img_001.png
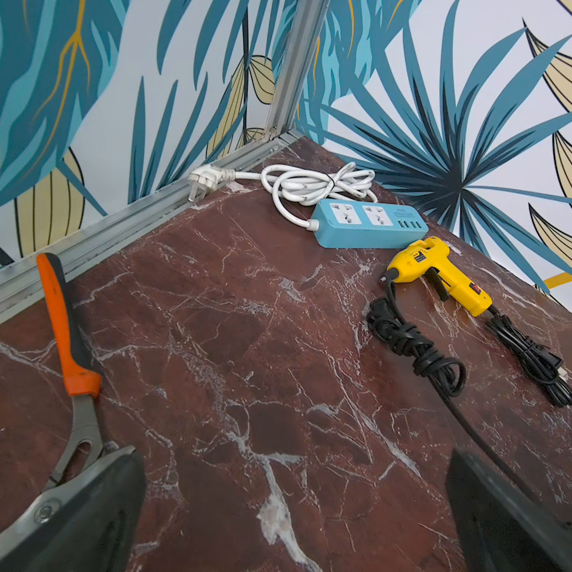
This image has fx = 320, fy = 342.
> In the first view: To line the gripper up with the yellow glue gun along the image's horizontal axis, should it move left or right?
Right
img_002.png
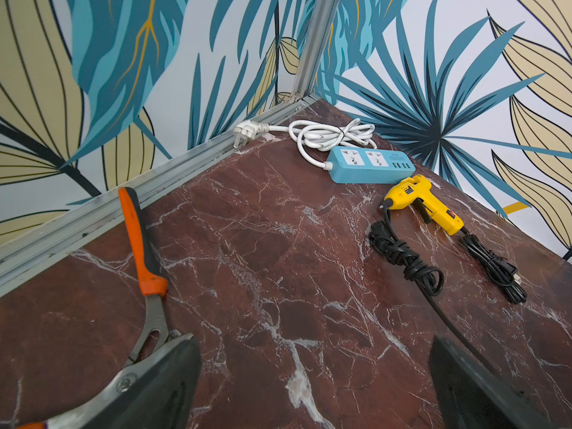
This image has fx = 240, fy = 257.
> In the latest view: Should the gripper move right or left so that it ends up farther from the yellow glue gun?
Left
